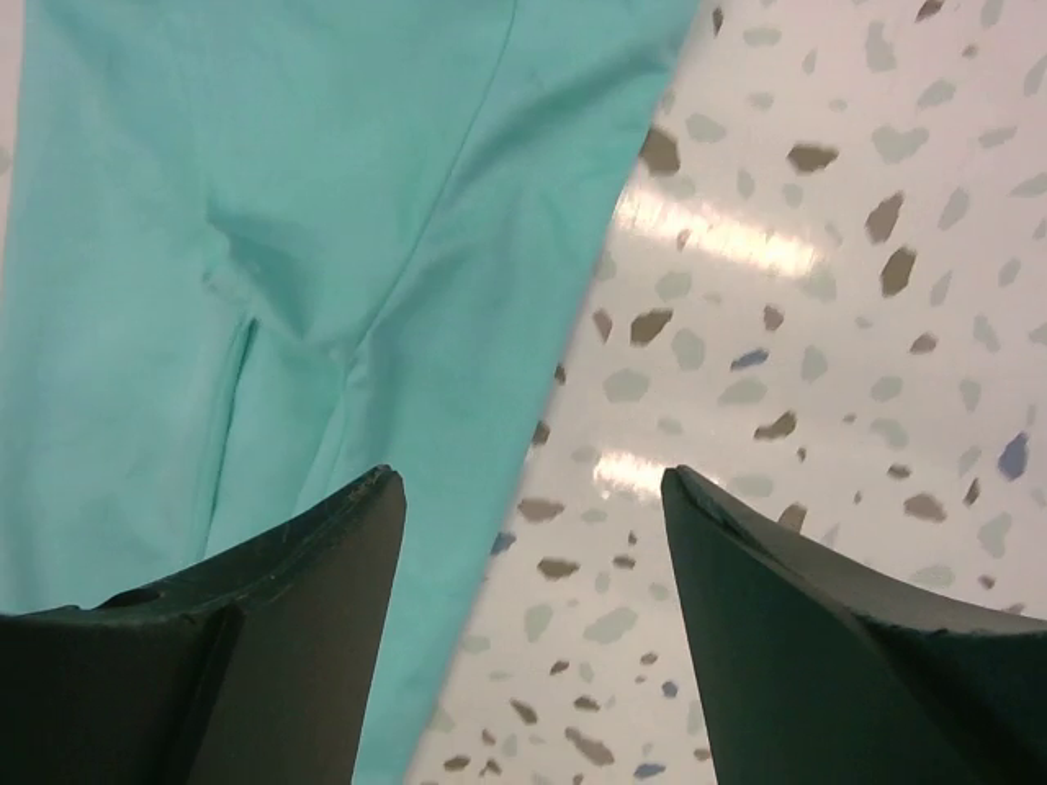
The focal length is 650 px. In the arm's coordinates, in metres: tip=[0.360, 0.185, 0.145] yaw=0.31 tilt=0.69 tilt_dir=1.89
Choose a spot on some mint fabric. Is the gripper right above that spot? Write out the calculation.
Mint fabric: pixel (306, 224)
Going straight down, the gripper lands at: (536, 386)
Offset right in the image ≈ -0.094 m
Offset up in the image ≈ 0.068 m
Image right, in the arm's axes = (cos(yaw), sin(yaw)) = (cos(0.31), sin(0.31)) = (0.952, 0.305)
Image up, in the arm's axes = (-sin(yaw), cos(yaw)) = (-0.305, 0.952)
Move = offset right × image right + offset up × image up = -0.094 × (0.952, 0.305) + 0.068 × (-0.305, 0.952) = (-0.110, 0.036) m
Target = tip + move = (0.360, 0.185) + (-0.110, 0.036) = (0.250, 0.221) m
Distance to move = √((-0.110)² + 0.036²) = 0.116 m
Lined up (within 0.02 m)? 0.116 ≥ 0.02, so no
